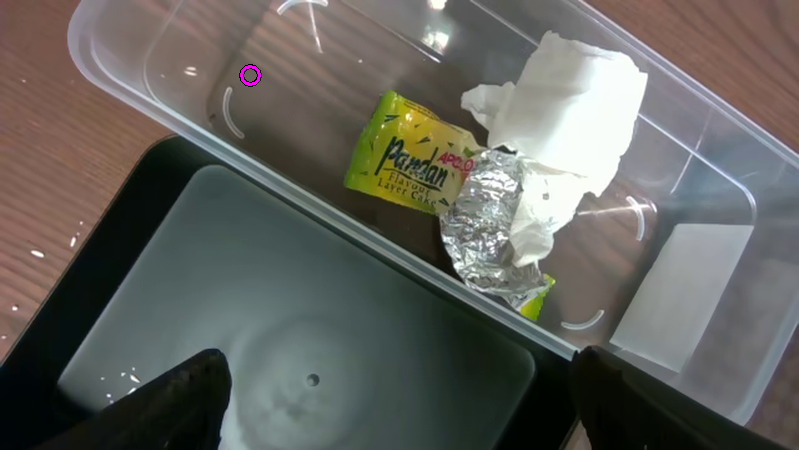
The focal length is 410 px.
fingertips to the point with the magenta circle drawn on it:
21.1 cm
